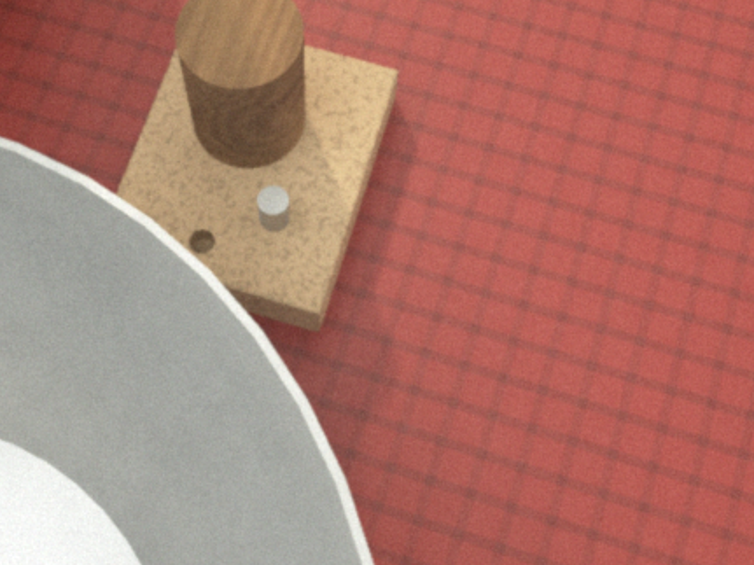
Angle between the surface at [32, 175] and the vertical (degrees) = 2
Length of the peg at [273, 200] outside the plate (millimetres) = 11
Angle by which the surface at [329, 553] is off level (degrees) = 76
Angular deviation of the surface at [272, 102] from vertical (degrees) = 0
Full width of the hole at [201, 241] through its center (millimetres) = 6
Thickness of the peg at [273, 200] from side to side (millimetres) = 7
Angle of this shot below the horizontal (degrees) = 70
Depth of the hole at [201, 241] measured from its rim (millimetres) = 6
